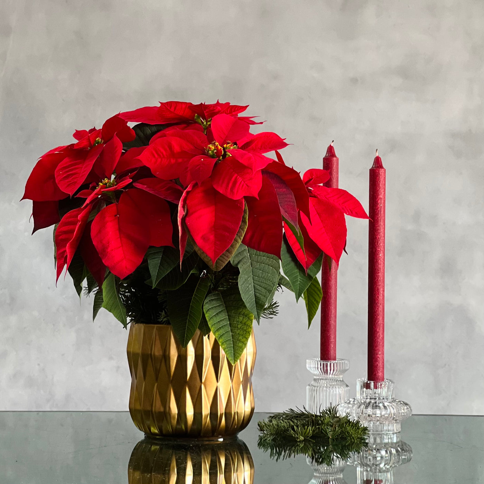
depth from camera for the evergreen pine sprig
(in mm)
~1140 mm.
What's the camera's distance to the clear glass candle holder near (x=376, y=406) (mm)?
~1149 mm.
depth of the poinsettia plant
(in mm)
~960 mm.
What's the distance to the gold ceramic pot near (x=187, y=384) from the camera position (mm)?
~1085 mm.
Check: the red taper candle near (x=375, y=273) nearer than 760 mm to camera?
No.
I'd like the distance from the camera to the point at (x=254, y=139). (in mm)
~1066 mm.
